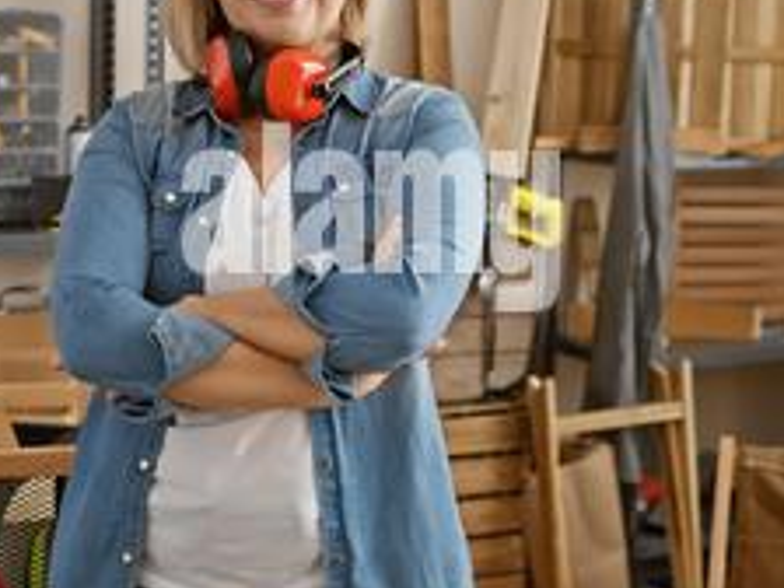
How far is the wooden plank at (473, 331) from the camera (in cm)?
291.8
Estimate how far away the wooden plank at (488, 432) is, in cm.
283.9
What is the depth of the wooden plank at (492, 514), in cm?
286.3
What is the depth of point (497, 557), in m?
2.873
